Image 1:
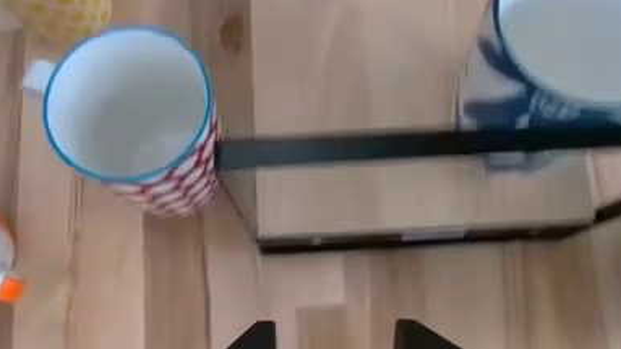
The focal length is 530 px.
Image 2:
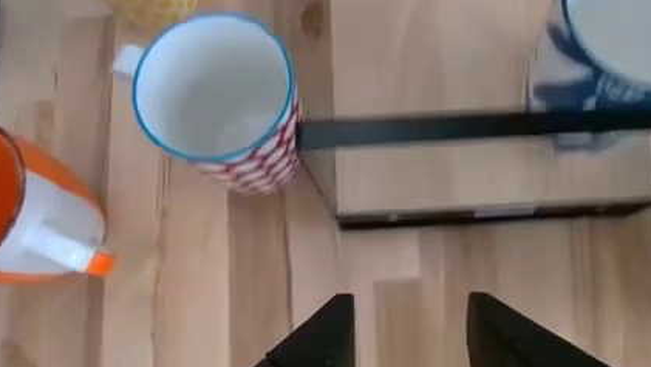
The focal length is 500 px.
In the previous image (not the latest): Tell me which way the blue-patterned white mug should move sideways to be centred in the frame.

Left.

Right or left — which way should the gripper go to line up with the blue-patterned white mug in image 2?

Right.

